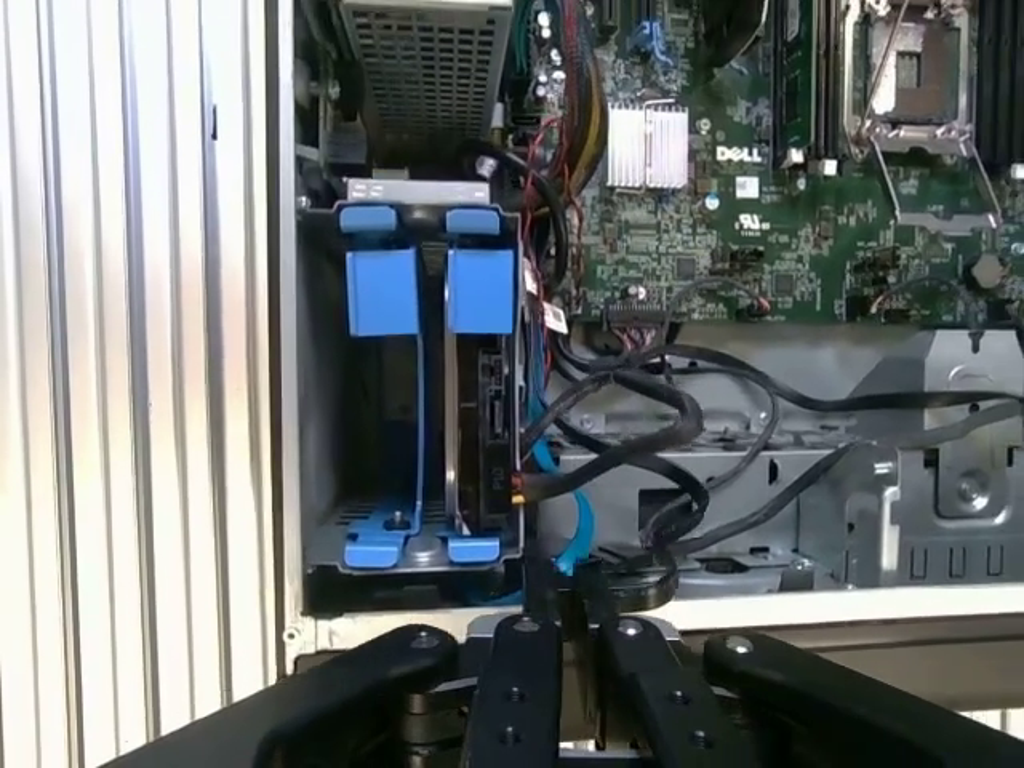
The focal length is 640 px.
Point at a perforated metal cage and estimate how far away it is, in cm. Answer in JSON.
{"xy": [432, 56], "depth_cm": 21.7}
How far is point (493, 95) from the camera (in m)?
0.25
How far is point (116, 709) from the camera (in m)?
0.34
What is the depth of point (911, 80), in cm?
35.7
